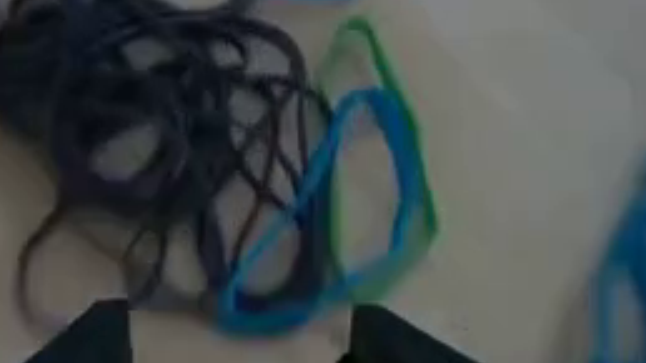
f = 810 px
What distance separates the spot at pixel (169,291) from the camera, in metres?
0.192m.
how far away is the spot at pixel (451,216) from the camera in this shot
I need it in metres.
0.222m.
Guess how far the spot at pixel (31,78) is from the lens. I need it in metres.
0.202m.
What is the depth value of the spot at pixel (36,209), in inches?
7.6in.
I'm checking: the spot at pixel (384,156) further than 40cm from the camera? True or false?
False.
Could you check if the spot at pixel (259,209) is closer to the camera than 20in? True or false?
True.
